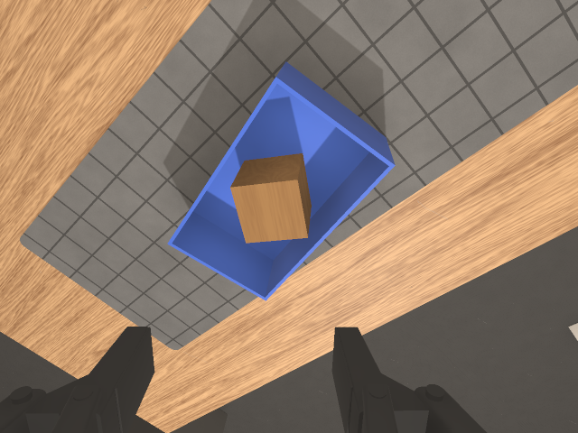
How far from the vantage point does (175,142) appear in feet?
1.15

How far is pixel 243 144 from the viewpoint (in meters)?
0.34

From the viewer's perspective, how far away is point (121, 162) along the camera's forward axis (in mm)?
368

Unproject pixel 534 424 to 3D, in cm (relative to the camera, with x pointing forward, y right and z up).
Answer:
(161.8, 104.6, -88.8)

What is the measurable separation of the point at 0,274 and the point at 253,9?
1.446 feet

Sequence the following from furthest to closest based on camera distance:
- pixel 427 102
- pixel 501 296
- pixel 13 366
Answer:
pixel 13 366, pixel 501 296, pixel 427 102

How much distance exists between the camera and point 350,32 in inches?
11.35

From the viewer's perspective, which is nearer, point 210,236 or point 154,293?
point 210,236

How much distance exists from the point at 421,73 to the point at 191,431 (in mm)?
1767

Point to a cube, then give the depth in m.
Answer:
(273, 198), 0.304 m

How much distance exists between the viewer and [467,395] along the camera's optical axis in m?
1.57

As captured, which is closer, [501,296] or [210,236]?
[210,236]

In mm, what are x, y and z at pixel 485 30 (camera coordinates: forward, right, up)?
(278, 144, 137)

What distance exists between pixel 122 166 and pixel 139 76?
3.61 inches

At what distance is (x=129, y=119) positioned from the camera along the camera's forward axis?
0.34m

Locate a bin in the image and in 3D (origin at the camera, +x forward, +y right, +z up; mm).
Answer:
(326, 174), at (348, 34, 39)

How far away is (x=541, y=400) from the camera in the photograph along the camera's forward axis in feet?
5.04

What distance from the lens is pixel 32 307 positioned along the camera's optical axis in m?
0.49

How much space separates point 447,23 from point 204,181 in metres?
0.24
